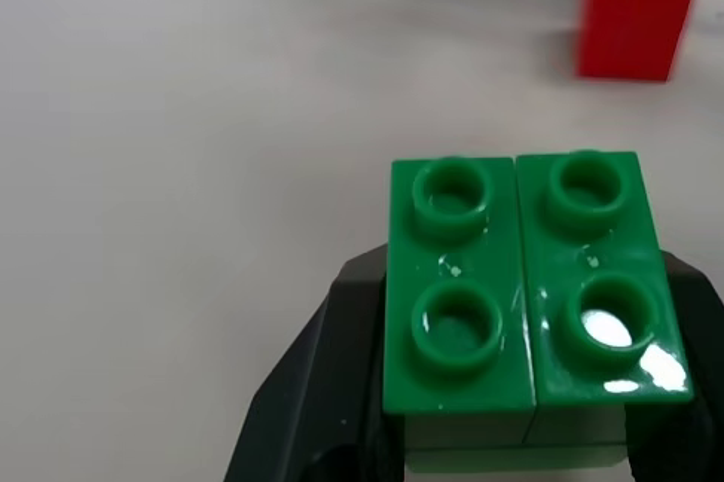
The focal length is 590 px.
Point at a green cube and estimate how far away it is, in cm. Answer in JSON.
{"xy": [458, 374], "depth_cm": 6.3}
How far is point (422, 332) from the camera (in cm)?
6.4
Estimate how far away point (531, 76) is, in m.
0.196
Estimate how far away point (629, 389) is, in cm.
6.3
